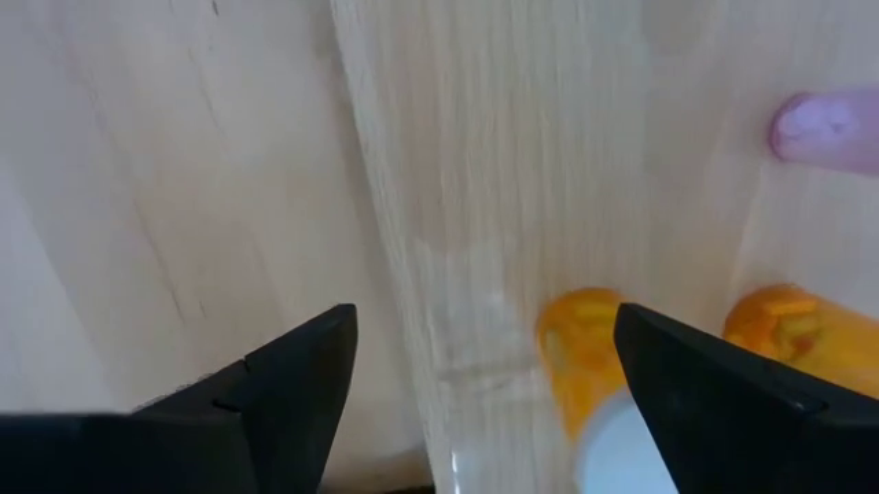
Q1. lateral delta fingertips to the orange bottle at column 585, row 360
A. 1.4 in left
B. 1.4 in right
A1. B.

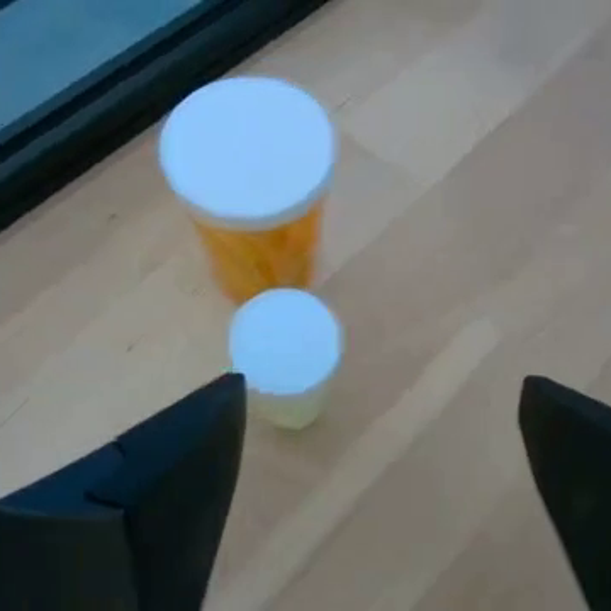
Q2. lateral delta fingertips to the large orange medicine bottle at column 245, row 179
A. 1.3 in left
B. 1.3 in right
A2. A.

